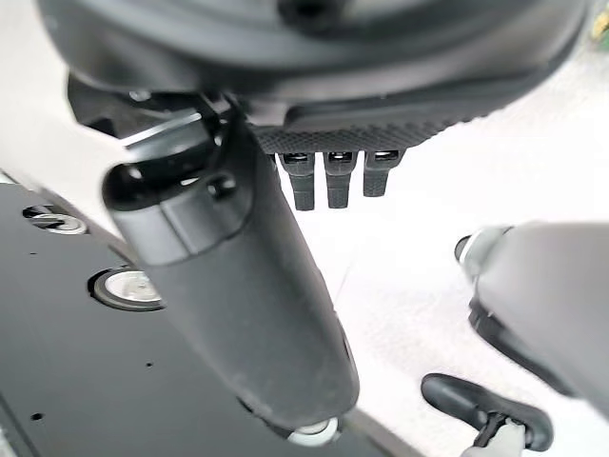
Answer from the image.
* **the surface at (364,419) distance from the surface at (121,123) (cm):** 59
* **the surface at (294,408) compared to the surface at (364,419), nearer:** surface at (294,408)
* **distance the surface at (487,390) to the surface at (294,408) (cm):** 51
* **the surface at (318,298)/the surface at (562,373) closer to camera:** surface at (318,298)
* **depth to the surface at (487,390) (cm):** 45
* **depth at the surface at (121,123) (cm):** 5
